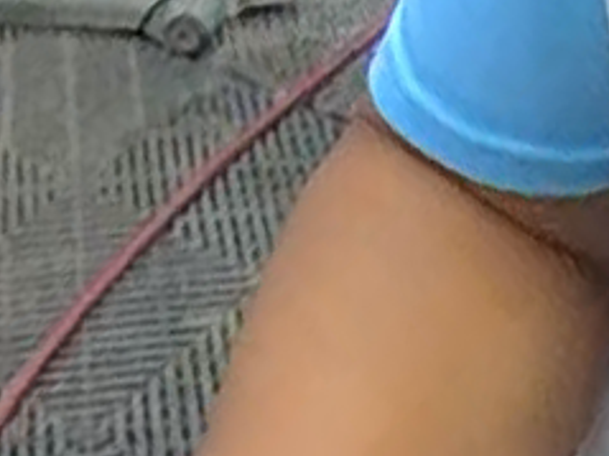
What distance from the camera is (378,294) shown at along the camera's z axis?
1.209 feet

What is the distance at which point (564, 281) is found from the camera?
14.83 inches

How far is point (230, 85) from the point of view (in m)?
1.32

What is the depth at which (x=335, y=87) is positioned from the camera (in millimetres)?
1278

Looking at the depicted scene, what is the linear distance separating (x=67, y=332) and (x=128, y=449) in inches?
4.58

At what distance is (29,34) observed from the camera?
4.445 feet

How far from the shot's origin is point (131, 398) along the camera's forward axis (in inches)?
40.75

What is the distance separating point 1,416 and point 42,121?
34.6 cm

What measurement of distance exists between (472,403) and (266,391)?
49 mm

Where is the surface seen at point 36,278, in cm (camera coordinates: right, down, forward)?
(-21.1, 4.1, 112.9)

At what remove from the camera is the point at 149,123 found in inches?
49.92

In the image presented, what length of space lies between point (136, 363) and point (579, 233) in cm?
68.6

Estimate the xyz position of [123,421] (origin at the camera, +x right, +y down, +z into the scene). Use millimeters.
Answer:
(-128, 137, 1018)

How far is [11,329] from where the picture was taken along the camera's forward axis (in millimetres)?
1085

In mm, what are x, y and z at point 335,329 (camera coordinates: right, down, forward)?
(7, 25, 361)

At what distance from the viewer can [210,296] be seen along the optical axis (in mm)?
1106

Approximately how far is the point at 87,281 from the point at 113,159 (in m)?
0.15
